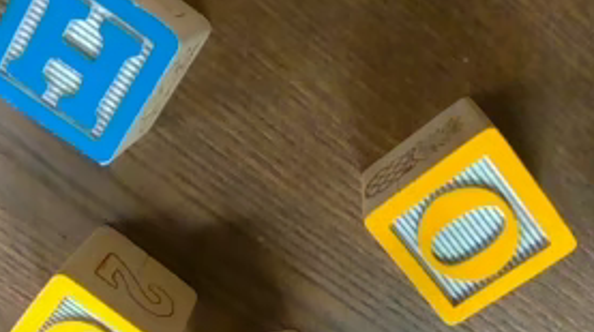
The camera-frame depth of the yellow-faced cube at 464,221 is 13.2cm.
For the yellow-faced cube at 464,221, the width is 2.9cm.
